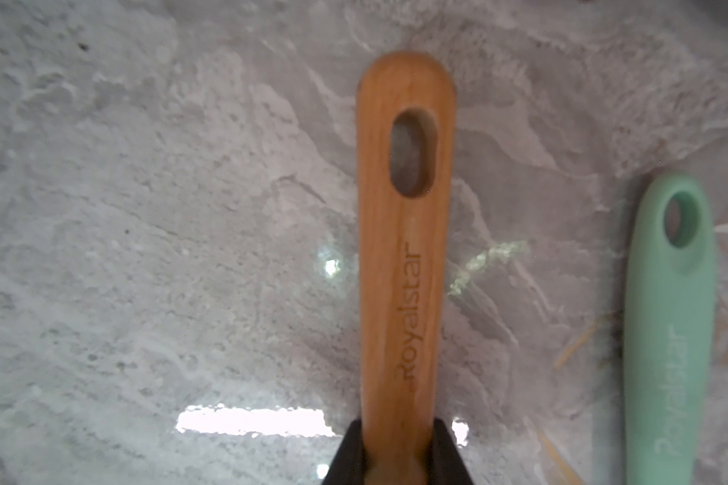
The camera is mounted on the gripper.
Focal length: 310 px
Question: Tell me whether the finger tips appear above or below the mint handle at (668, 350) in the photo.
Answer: below

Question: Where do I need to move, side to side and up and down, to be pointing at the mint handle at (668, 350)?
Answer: right: 0.072 meters, then up: 0.032 meters

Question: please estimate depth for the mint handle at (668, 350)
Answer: 0.081 meters

